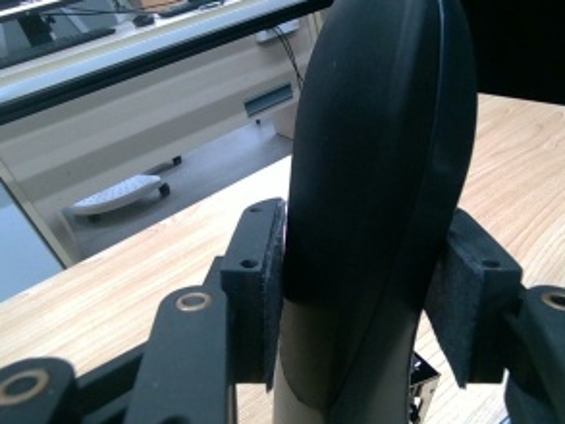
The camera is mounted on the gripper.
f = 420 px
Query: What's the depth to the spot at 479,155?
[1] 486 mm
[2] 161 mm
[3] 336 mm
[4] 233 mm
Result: 1
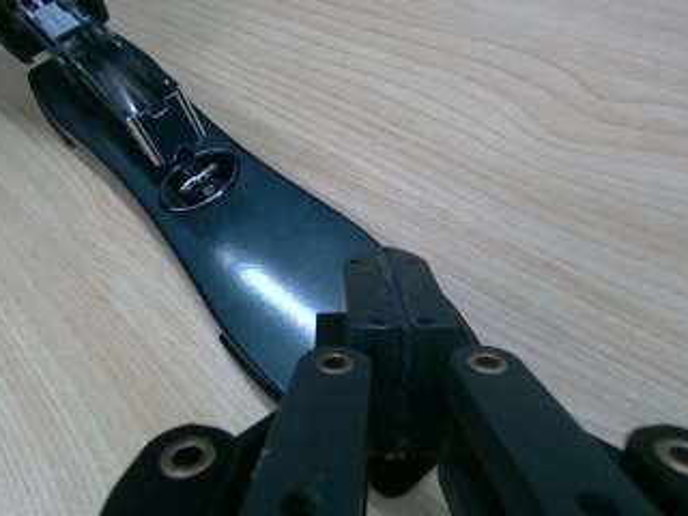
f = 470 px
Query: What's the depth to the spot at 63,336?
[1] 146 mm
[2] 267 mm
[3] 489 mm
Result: 1
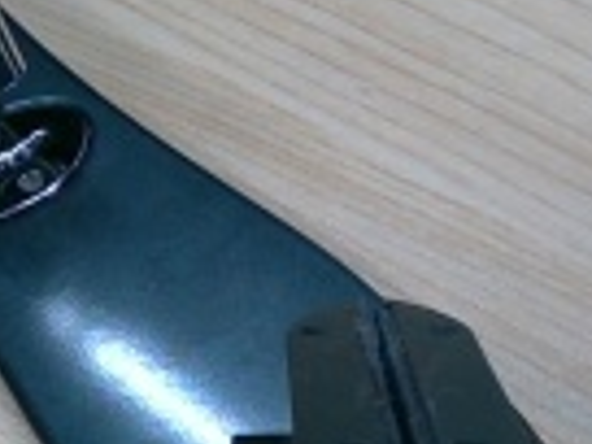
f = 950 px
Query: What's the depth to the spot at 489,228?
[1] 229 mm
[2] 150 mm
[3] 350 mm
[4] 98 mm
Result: 2
